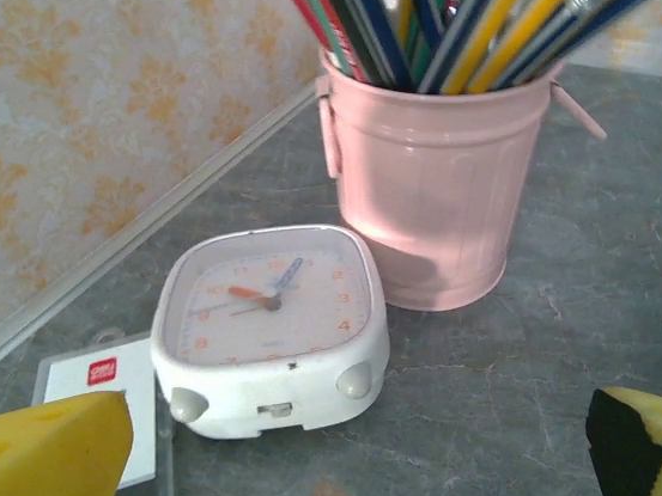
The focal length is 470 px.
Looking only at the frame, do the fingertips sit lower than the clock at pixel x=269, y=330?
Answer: Yep.
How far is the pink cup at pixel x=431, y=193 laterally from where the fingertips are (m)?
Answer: Maybe 0.030m right.
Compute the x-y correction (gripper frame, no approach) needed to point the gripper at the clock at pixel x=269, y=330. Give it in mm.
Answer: Move the gripper 32mm left and 37mm down.
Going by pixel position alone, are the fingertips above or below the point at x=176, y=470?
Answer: The fingertips appear above the point at x=176, y=470 in the shot.
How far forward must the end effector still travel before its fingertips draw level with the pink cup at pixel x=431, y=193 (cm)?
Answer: About 10.6cm, forward only.
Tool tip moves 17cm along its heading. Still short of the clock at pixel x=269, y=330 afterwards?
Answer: Nope.
